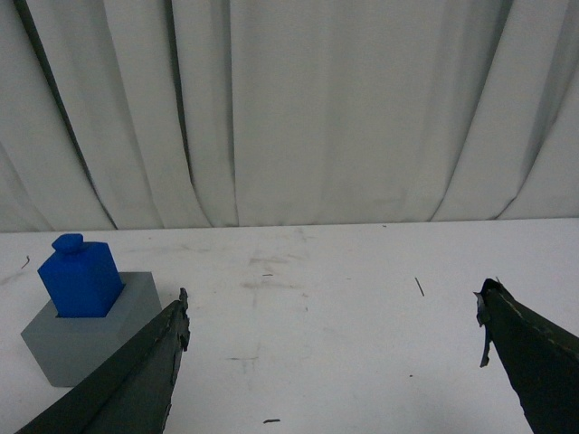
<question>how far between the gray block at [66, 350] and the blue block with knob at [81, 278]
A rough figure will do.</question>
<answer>About 8 cm, straight-line.</answer>
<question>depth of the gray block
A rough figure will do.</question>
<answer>Estimated at 34 cm.</answer>
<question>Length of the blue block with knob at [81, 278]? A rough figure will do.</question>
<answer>8 cm or so.</answer>
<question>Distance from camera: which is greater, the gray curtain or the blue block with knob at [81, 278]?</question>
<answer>The gray curtain is the farther one.</answer>
